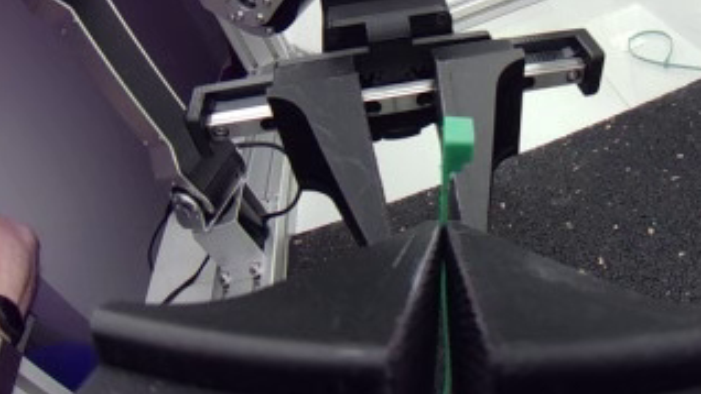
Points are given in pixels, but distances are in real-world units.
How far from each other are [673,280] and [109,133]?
2.00 m

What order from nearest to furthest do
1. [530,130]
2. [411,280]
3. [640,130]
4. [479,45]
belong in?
[411,280] < [479,45] < [640,130] < [530,130]

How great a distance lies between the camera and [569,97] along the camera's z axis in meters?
0.54

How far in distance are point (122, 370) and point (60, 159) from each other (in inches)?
72.84

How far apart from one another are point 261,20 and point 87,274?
1.62 m

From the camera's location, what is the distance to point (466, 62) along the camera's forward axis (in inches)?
6.32

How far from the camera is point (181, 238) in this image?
680 millimetres

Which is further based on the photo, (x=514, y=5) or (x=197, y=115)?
(x=514, y=5)

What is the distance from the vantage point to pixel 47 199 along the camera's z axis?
1.49 metres

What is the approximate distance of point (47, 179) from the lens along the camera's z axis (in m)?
1.50

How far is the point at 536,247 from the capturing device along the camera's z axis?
16.14 inches

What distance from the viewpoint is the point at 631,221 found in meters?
0.38

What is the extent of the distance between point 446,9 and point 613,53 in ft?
1.60

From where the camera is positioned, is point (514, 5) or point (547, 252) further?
point (514, 5)

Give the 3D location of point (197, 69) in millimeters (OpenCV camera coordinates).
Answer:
(-872, -671, 2647)

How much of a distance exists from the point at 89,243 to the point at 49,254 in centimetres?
20.1

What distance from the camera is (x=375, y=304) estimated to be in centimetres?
5.9

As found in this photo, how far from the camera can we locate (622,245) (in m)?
0.37

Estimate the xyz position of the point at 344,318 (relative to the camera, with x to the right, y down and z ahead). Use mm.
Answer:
(-1, 13, 53)

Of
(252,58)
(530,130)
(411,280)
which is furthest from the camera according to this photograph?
(252,58)

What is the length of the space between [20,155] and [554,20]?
62.93 inches

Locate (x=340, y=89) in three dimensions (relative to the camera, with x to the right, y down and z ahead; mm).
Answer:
(-3, -34, 157)

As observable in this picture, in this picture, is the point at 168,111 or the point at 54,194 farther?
the point at 54,194
